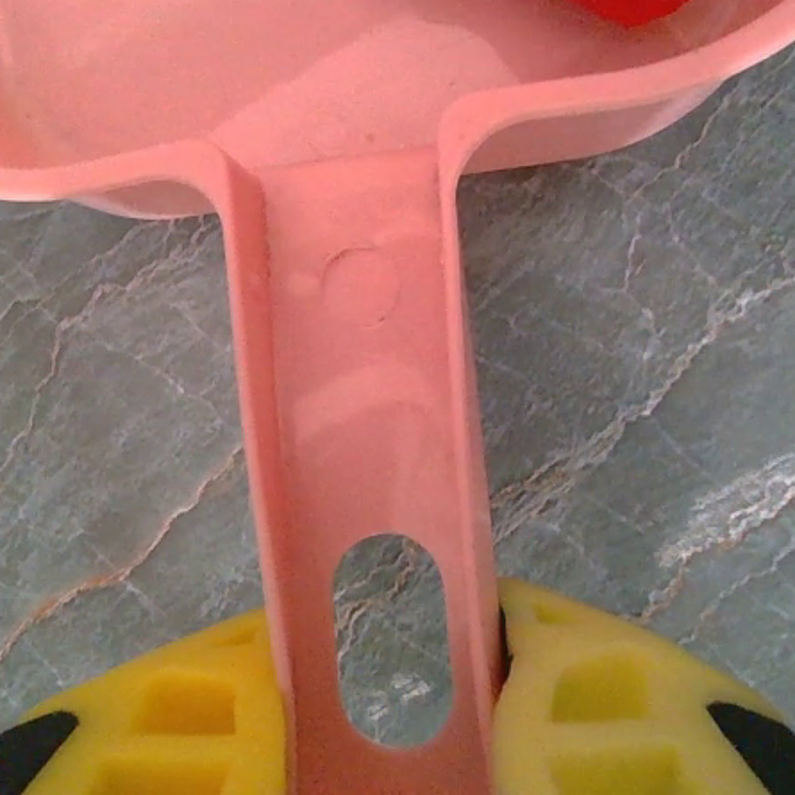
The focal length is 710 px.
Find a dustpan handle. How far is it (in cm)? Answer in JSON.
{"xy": [345, 276], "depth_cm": 8.6}
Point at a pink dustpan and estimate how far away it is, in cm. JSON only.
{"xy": [306, 88], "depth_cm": 11.5}
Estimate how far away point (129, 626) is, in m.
0.122
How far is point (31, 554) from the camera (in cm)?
12.4
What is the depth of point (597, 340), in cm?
10.8
